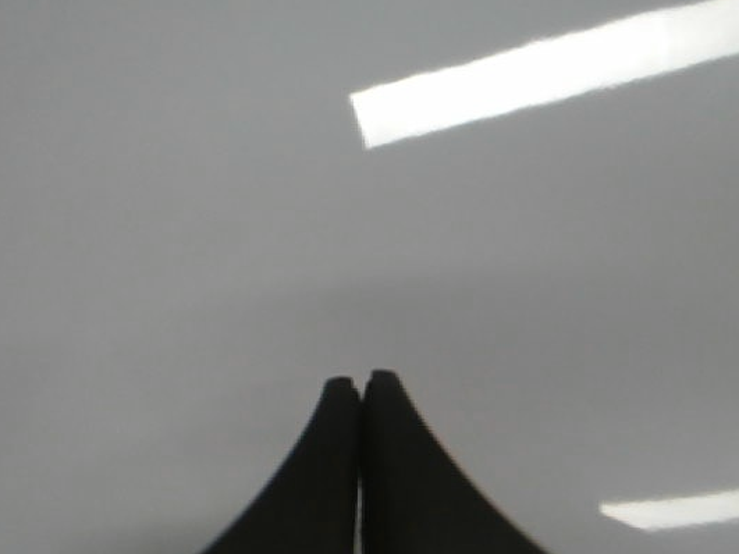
Checking: how far is the point at <469, 487> from my camera right now? Use a full sentence.

The z-distance from the camera to the point at <469, 487> is 82 mm.

Checking: how far is the point at <302, 483> from my camera right now? Use a full sentence.

The z-distance from the camera to the point at <302, 483> is 81 mm.

Checking: how far is the point at <464, 496> from my camera right now? Use a full sentence.

The z-distance from the camera to the point at <464, 496> is 80 mm.

Checking: how far is the point at <626, 432> from my camera right now? Use a full sentence.

The z-distance from the camera to the point at <626, 432> is 197 mm.

Checking: how far is the point at <306, 535> from my camera right now? Use a full sentence.

The z-distance from the camera to the point at <306, 535> is 71 mm.

Checking: how far is the point at <554, 490> from my camera right now? Use a full sentence.

The z-distance from the camera to the point at <554, 490> is 199 mm.

the depth at the point at <361, 409>? Use a full sentence.

The photo places the point at <361, 409> at a depth of 103 mm.

